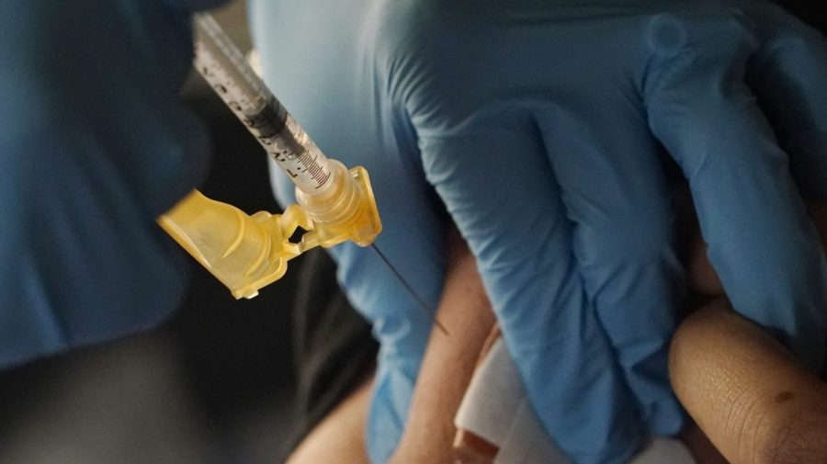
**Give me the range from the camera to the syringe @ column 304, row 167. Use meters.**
0.244 m

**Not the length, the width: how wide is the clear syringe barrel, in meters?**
0.008 m

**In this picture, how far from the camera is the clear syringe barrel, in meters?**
0.236 m

